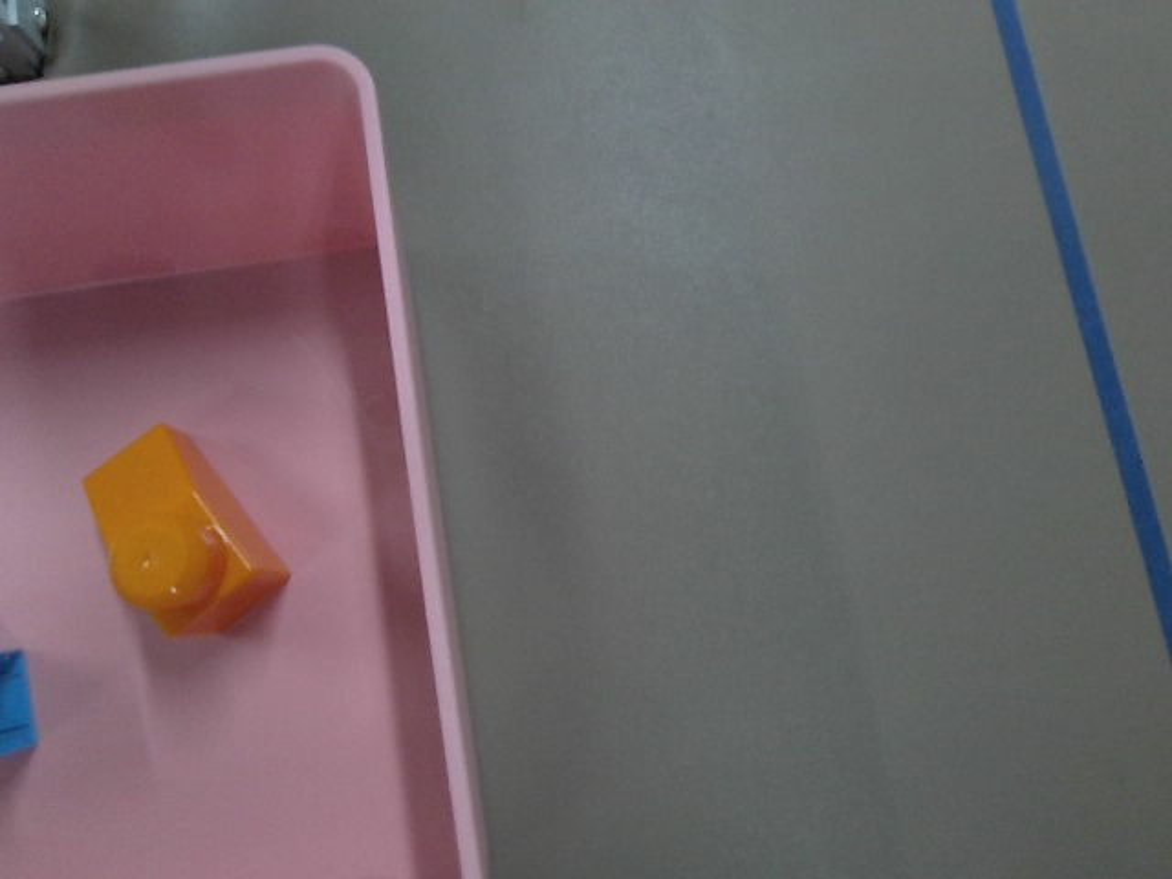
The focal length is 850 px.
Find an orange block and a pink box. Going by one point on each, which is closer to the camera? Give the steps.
Orange block: at (193, 563), depth: about 23.4 cm
Pink box: at (202, 275), depth: about 30.7 cm
Comparison: 23.4 < 30.7
Closer: orange block
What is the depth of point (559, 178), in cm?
32.3
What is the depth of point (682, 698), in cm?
29.0
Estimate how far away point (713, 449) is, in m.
0.307
